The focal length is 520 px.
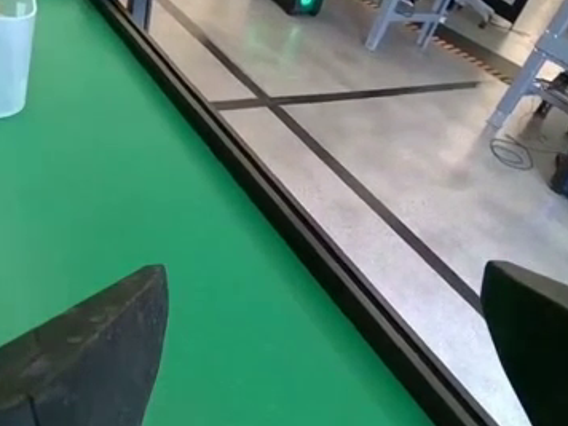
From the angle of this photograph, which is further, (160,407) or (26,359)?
(160,407)

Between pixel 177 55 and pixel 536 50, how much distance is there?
179.4cm

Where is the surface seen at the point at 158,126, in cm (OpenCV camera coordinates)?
(-10.6, -7.3, 43.6)

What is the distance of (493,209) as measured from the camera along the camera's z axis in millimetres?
2142

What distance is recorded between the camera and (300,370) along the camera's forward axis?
11.73 inches

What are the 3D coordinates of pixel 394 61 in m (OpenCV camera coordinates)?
(0.658, -0.905, 3.094)

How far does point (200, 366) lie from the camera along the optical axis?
11.01 inches

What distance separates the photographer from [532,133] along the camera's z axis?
290.0cm

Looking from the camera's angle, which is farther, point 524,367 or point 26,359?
point 524,367

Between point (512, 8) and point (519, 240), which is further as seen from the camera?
point (512, 8)

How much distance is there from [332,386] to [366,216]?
1572mm

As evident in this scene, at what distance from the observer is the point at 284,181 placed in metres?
1.855

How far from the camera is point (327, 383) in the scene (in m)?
0.297

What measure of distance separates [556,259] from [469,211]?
1.184 ft

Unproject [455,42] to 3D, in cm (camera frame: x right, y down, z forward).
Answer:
(120.9, -120.8, 366.9)

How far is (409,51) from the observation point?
3.312 m

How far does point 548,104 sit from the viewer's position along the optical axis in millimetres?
3150

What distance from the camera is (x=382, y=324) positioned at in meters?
0.322

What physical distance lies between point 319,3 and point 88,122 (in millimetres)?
3136

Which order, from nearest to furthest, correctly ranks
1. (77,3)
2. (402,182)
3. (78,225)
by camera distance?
(78,225) < (77,3) < (402,182)

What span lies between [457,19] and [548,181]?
1988mm

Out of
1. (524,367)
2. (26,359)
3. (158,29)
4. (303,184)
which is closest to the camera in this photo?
(26,359)
